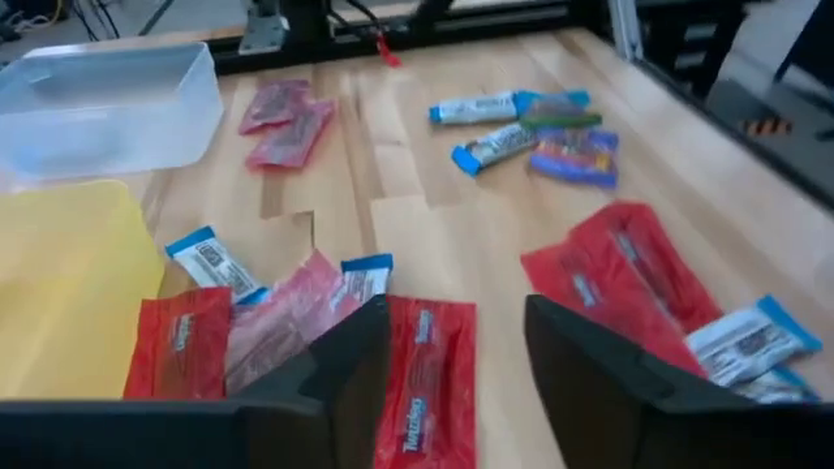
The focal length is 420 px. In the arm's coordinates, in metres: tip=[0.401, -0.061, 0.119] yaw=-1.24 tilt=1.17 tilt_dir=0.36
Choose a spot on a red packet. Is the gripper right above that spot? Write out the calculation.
Red packet: pixel (420, 390)
Spot straight below the gripper: below the image
Error right in the image ≈ -0.018 m
Error up in the image ≈ 0.038 m
Image right, in the arm's axes = (cos(yaw), sin(yaw)) = (cos(-1.24), sin(-1.24)) = (0.325, -0.946)
Image up, in the arm's axes = (-sin(yaw), cos(yaw)) = (0.946, 0.325)
Move = error right × image right + error up × image up = -0.018 × (0.325, -0.946) + 0.038 × (0.946, 0.325) = (0.030, 0.029) m
New position = tip + move = (0.401, -0.061) + (0.030, 0.029) = (0.431, -0.032) m
Distance to move = √(0.030² + 0.029²) = 0.042 m
Lined up (within 0.02 m)? 0.042 ≥ 0.02, so no
